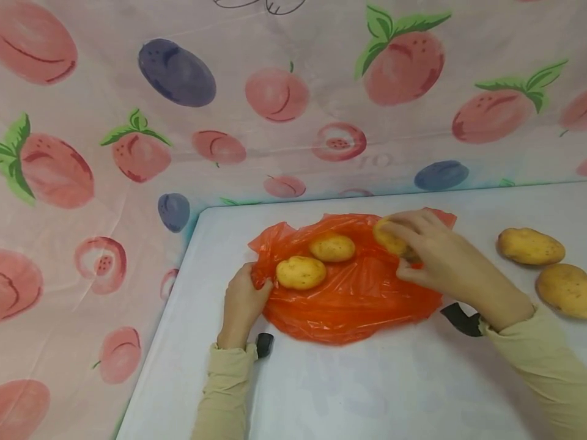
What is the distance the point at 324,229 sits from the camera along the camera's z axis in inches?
20.91

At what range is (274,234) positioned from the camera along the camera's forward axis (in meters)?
0.559

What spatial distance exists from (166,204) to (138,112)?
0.222 meters

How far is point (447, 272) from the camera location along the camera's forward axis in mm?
323

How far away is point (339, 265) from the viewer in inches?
22.55

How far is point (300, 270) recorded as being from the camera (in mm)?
521

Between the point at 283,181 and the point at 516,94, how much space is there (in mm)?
416

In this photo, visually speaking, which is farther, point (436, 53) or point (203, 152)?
point (203, 152)

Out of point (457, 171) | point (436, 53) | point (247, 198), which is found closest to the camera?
point (436, 53)

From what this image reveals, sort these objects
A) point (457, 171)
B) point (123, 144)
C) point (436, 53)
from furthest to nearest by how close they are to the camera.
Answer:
point (457, 171) → point (123, 144) → point (436, 53)

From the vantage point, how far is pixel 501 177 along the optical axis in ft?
1.942

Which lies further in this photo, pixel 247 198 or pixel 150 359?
pixel 247 198

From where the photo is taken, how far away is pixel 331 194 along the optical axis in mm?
686

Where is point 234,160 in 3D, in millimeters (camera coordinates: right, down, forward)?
(-117, -130, 584)

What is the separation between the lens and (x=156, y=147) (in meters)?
0.569

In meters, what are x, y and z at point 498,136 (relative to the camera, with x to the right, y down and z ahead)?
(0.348, -0.157, 0.494)

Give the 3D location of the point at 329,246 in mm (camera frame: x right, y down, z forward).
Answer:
(66, 54, 544)

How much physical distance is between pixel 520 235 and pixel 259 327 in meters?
0.478

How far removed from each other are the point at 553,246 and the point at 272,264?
46.2 centimetres

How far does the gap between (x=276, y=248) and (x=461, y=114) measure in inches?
15.47

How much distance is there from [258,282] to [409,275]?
27.4 cm

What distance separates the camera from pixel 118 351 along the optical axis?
47.3 centimetres
